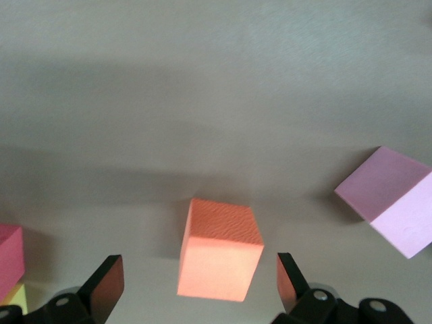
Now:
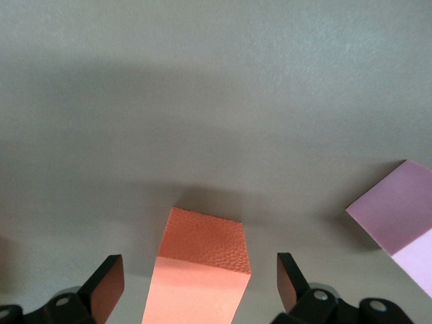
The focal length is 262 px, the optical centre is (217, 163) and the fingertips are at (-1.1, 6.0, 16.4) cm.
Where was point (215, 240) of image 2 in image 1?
[232, 222]
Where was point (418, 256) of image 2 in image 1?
[391, 221]
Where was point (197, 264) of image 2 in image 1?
[221, 241]
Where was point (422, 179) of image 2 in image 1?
[392, 161]
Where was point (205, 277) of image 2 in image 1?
[227, 251]
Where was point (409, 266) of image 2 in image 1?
[384, 230]
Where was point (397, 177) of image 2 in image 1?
[374, 161]
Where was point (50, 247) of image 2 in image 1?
[85, 238]
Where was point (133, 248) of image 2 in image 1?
[160, 234]
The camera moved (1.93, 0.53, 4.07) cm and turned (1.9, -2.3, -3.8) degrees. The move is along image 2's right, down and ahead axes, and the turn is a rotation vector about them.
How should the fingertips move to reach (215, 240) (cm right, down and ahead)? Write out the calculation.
Match in image 1: (232, 222)
Lens distortion: small
Corrected for the turn = (232, 222) rotated by (-1.9, 2.3, 3.8) degrees = (238, 233)
Parallax in x = 238 − 215 = 23 px
Pixels from centre = 238 − 217 = 21 px
Depth = (focal length × move right − pixels from centre × move ahead) ÷ parallax = (262 × 1.93 − 21 × 4.07) ÷ 23 = (505.66 − 85.47) ÷ 23 = 420.19 ÷ 23 = 18.3 cm
Right of the camera = (x − centre x) × depth ÷ focal length = (215 − 217) × 18.3 ÷ 262 = -0.1 cm
Down from the camera = (y − centre y) × depth ÷ focal length = (240 − 163) × 18.3 ÷ 262 = 5.4 cm
From the fingertips = (right, down, depth) − fingertips = (-0.1, 5.4, 18.3) − (-1.1, 6.0, 16.4) = (1.0, -0.6, 1.9) cm
Would closing now pinch that exact spot? no
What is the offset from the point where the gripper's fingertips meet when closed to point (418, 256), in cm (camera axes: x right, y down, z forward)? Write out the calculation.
Match in image 1: (391, 221)
Lens distortion: small
Corrected for the turn = (391, 221) rotated by (-1.9, 2.3, 3.8) degrees = (403, 244)
Parallax in x = 403 − 418 = -15 px
Pixels from centre = 403 − 217 = 186 px
Depth = (focal length × move right − pixels from centre × move ahead) ÷ parallax = (262 × 1.93 − 186 × 4.07) ÷ (-15) = (505.66 − 757.02) ÷ (-15) = -251.36 ÷ (-15) = 16.8 cm
Right of the camera ≈ 13.1 cm
Down from the camera ≈ 6.1 cm
From the fingertips = (right, down, depth) − fingertips = (13.1, 6.1, 16.8) − (-1.1, 6.0, 16.4) = (14.2, 0.1, 0.4) cm
Would closing now pinch that exact spot? no
